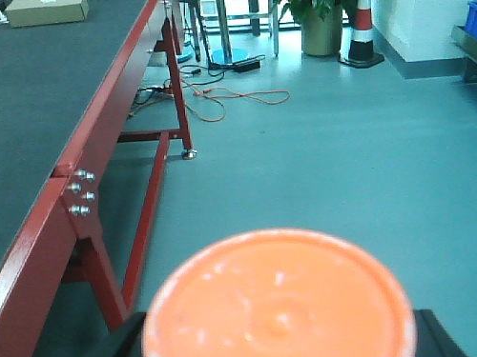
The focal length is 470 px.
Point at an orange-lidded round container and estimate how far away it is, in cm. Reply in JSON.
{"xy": [279, 328], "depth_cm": 8.7}
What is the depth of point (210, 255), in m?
0.103
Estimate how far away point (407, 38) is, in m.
2.572
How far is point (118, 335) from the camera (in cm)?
10.8
